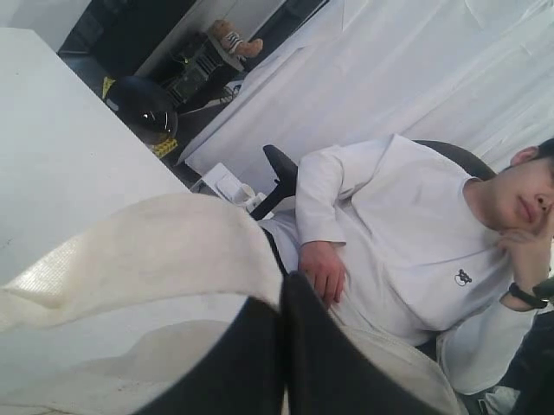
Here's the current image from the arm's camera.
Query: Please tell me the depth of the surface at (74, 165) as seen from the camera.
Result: roughly 1.5 feet
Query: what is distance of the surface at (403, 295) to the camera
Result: roughly 2.8 feet
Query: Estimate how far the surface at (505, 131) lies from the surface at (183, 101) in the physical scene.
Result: roughly 5.0 feet
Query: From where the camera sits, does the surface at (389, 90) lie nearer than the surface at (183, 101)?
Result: yes
